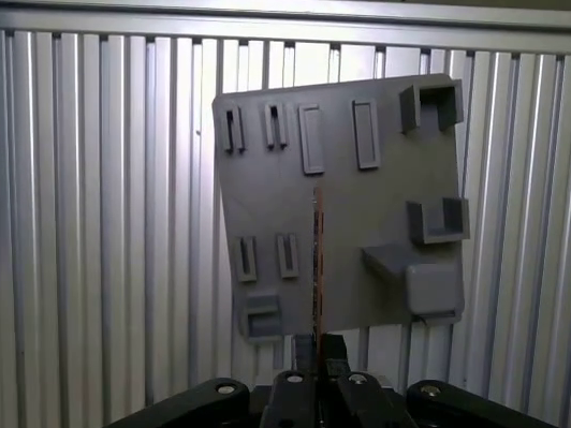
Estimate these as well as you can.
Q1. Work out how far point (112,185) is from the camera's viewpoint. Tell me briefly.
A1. Point (112,185) sits 14.5 in from the camera.

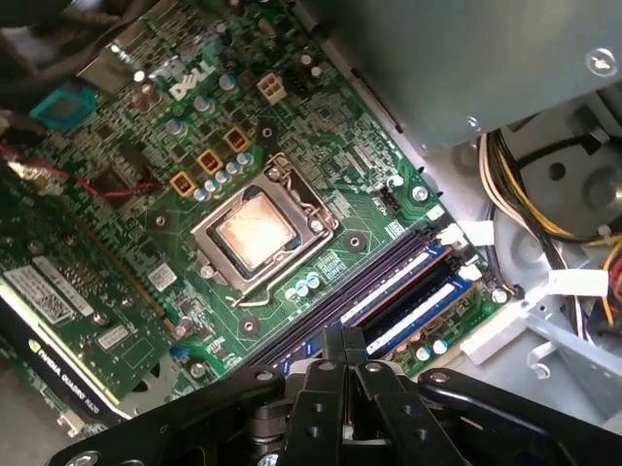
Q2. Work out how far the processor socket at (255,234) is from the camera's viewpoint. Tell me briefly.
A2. The processor socket at (255,234) sits 8.0 in from the camera.

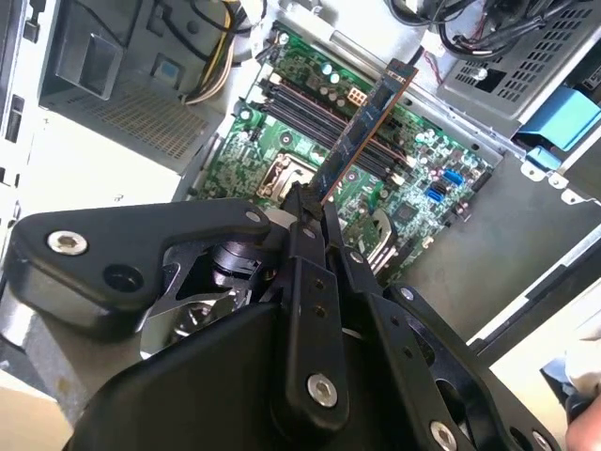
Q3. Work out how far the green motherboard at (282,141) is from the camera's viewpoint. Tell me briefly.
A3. The green motherboard at (282,141) sits 14.0 in from the camera.

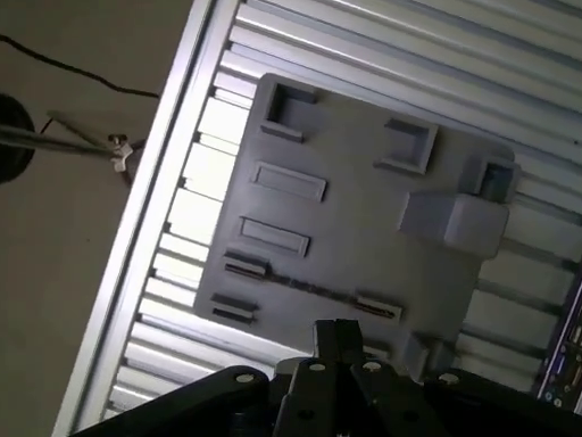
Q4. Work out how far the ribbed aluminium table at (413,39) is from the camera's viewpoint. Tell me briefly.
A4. The ribbed aluminium table at (413,39) sits 14.2 in from the camera.

